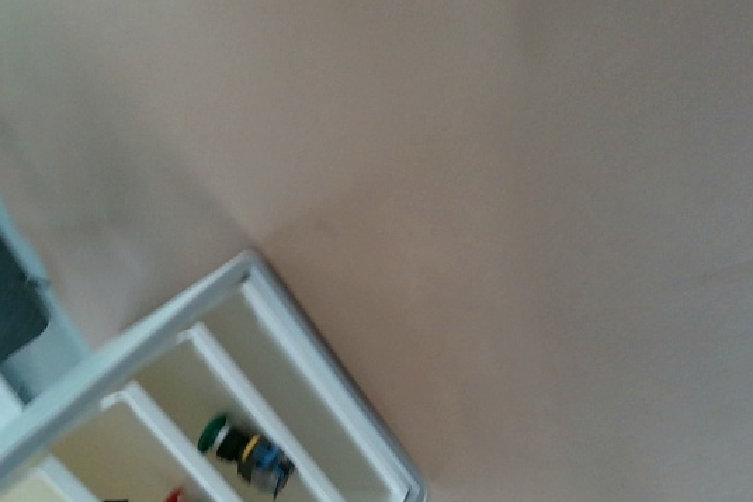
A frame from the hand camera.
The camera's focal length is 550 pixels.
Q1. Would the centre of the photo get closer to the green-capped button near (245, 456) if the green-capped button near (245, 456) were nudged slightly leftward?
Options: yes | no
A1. no

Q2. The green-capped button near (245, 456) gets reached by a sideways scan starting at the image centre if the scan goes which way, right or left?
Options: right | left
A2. left

